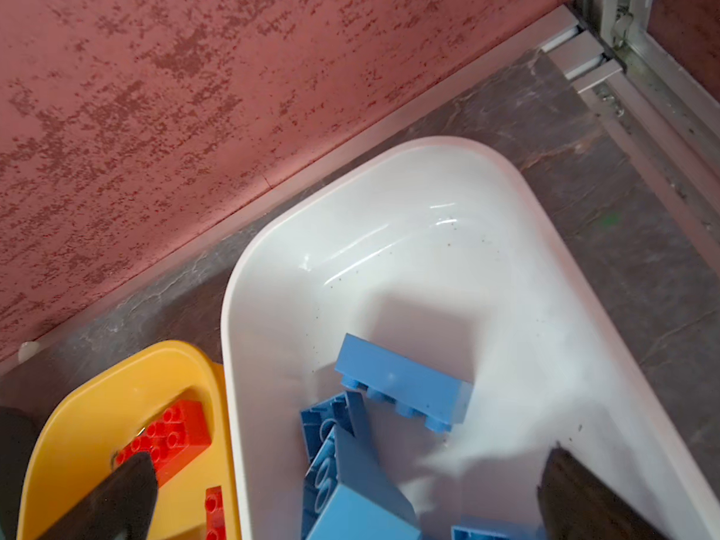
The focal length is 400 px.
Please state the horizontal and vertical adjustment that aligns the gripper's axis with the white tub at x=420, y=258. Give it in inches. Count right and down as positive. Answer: 2.0, 0.9
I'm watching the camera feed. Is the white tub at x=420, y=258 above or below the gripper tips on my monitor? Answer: above
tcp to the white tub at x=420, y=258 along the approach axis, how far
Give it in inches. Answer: 5.9
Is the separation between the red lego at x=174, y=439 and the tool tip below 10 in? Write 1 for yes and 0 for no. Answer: 1
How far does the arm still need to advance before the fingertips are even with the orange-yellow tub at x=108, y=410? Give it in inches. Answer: 5.3
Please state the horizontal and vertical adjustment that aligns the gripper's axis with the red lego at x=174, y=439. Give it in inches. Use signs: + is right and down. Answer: -4.2, 5.2
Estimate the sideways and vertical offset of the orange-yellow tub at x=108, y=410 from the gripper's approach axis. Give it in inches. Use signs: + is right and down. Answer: -6.2, 4.9
